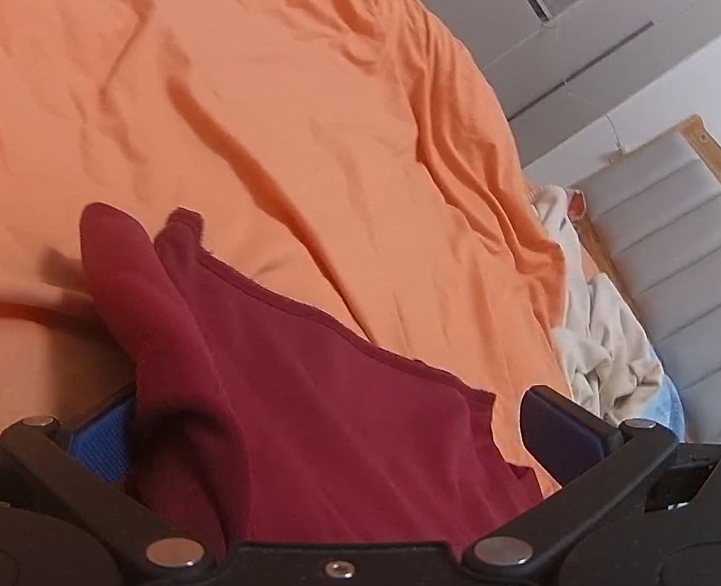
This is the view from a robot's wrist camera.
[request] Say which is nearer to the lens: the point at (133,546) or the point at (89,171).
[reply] The point at (133,546).
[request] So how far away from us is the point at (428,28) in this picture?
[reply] 91.7cm.
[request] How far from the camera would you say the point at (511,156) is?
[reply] 101.3cm.
